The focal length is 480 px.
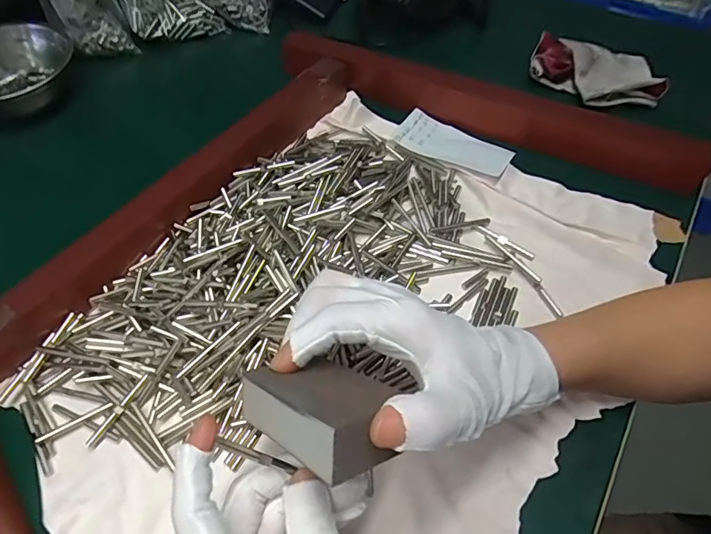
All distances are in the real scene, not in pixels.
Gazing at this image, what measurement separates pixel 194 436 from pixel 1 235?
1.043 ft

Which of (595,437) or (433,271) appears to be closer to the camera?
(595,437)

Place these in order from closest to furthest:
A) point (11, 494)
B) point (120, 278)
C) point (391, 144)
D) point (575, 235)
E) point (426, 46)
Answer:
point (11, 494)
point (120, 278)
point (575, 235)
point (391, 144)
point (426, 46)

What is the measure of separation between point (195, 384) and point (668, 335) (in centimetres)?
28.4

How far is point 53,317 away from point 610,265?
40.8 cm

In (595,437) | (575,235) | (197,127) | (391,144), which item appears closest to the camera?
(595,437)

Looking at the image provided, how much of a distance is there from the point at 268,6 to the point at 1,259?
0.40 meters

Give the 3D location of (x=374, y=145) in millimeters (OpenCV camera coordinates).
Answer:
(17, -112, 444)

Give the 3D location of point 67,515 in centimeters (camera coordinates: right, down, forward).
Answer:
(-16.9, 14.6, 26.6)

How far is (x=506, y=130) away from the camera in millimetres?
446

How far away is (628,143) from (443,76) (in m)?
0.16

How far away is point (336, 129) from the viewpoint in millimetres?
454

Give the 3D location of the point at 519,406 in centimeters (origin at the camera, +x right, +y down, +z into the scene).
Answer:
(8.4, 7.2, 25.6)

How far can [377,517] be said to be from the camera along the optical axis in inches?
10.92

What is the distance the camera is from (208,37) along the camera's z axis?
0.55 m

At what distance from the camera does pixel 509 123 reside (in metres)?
0.44

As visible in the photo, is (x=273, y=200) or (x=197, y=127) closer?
(x=273, y=200)

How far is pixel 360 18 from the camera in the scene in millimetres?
576

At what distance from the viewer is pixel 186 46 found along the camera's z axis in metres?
0.55

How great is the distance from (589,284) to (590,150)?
0.425 feet

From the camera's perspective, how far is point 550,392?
0.855 feet

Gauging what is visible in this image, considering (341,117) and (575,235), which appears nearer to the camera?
(575,235)

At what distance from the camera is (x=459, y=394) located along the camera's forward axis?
0.713 ft
